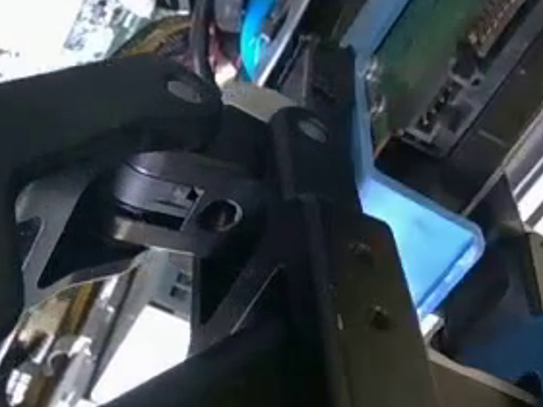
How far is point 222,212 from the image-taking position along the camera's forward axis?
0.110 m

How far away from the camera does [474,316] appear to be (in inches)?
4.61

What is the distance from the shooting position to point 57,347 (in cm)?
37.1

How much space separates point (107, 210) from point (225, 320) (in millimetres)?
21

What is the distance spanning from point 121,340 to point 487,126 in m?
0.138

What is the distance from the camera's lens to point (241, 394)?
0.076 metres

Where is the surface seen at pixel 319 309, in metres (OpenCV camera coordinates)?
(0.005, 0.011, 0.081)

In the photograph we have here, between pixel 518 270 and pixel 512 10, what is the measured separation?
42 millimetres

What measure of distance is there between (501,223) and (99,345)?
0.164 meters

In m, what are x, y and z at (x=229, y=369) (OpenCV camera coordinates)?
(-0.004, 0.016, 0.078)

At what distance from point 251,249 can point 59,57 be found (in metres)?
0.245

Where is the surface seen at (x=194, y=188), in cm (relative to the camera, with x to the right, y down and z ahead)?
(-1.0, -0.2, 10.6)

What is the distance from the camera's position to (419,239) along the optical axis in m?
0.119

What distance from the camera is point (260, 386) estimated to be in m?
0.078

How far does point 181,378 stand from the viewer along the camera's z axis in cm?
7.5

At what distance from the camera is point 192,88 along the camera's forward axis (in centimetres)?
10.8

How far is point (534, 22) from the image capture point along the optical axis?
12.0 cm
